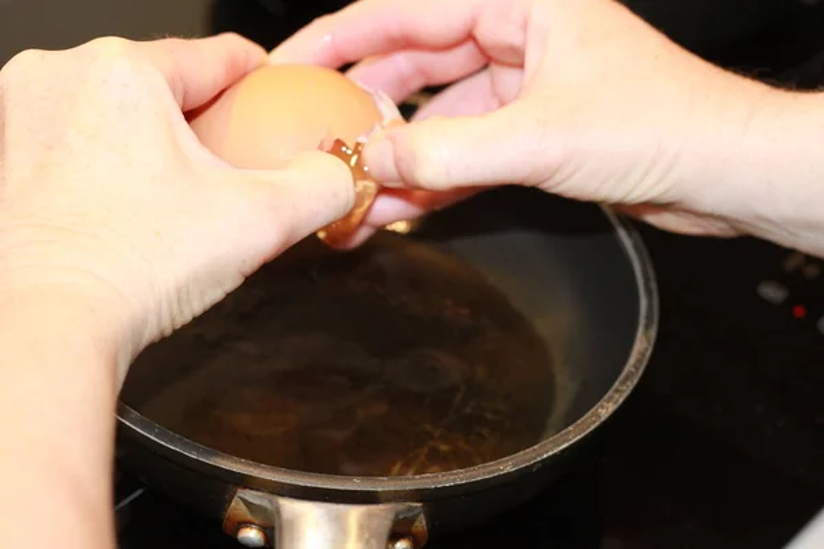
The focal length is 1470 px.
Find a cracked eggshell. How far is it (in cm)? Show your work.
Position in the image: (294, 122)
Edges: (201, 109), (401, 122)
Size in the image = √((401 - 201)² + (122 - 109)²) = 200 px
Physical size ≈ 5.5 cm
Distance = focal length × physical size / size in the image = 1470 × 5.5 / 200 = 40.4 cm
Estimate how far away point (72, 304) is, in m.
0.32
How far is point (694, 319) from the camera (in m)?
0.47
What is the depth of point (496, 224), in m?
0.50
